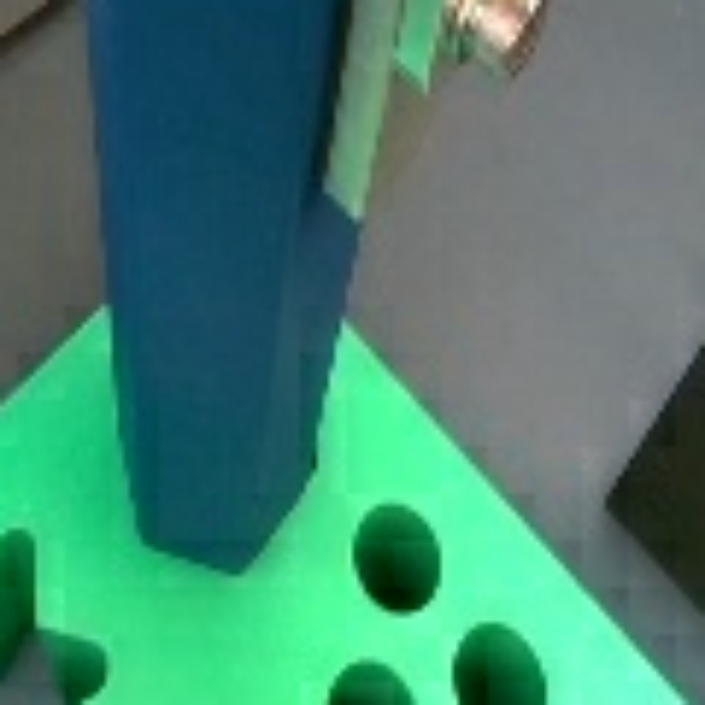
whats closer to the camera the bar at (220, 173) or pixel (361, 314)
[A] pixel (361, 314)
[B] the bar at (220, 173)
[B] the bar at (220, 173)

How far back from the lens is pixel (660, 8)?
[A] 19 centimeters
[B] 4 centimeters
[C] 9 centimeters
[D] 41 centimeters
[D] 41 centimeters

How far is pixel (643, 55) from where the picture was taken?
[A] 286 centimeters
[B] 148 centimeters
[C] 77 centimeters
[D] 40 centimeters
[D] 40 centimeters

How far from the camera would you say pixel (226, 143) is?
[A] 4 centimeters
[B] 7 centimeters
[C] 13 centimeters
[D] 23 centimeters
[C] 13 centimeters

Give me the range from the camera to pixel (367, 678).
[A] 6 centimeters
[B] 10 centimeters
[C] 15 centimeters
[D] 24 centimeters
[D] 24 centimeters

